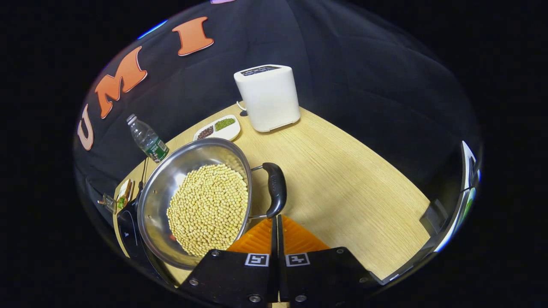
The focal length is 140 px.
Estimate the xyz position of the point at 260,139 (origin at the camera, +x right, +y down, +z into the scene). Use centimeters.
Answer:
(-3.1, -4.7, 30.9)

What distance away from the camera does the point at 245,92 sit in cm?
23.5

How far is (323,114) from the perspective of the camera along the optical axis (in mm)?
699

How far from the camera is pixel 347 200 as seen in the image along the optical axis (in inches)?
6.24

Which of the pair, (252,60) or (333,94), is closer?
(252,60)

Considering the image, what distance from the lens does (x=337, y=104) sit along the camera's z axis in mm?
595

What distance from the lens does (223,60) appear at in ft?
1.40

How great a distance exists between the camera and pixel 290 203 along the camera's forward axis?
182 millimetres

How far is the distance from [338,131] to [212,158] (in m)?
0.26

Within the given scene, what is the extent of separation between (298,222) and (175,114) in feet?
2.12

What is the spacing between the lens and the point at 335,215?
14.9 centimetres

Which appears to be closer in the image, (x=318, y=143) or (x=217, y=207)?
(x=217, y=207)

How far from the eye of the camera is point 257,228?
0.354 ft

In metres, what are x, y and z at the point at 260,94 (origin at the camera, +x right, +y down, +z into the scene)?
(-0.026, -0.137, 0.237)

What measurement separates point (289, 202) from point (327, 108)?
0.65m

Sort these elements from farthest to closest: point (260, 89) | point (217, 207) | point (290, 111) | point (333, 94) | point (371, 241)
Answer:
point (333, 94) → point (290, 111) → point (260, 89) → point (217, 207) → point (371, 241)

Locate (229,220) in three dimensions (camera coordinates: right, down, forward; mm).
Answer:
(-65, 105, 173)

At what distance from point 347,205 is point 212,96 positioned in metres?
0.65

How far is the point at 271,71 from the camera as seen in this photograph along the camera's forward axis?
21.2cm

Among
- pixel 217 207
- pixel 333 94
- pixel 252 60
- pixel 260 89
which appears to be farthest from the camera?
pixel 333 94

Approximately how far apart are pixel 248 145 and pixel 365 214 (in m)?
0.27

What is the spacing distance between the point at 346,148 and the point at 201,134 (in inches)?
16.13

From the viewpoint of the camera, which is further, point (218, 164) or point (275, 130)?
point (275, 130)
